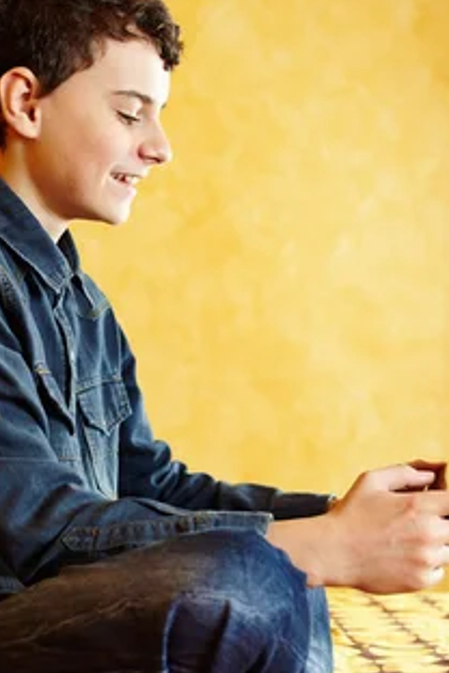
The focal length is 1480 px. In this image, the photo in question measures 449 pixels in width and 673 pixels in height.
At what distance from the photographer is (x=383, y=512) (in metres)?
1.22

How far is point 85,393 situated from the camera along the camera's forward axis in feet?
4.87

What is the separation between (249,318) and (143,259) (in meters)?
0.27

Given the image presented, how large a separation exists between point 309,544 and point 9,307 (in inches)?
13.7

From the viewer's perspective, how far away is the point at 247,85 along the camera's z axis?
10.6 ft

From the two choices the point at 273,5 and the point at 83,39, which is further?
the point at 273,5

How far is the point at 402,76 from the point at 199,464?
97cm

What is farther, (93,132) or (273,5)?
(273,5)

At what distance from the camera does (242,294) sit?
10.6 feet

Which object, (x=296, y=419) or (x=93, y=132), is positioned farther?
(x=296, y=419)

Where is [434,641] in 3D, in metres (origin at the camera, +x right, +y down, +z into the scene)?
(0.27, 0.39, 1.90)

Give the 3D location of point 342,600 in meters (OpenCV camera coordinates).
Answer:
(0.18, 0.41, 2.29)

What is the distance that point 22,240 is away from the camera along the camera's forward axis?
140cm

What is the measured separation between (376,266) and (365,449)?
0.41m

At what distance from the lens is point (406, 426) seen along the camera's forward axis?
3.30 meters

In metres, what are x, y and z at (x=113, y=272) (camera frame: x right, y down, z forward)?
(-0.24, -0.14, 3.18)

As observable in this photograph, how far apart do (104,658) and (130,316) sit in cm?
215

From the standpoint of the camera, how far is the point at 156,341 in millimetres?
3202

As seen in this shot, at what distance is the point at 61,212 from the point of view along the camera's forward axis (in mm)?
1513

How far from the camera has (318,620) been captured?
1450 millimetres

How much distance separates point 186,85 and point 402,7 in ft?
1.71
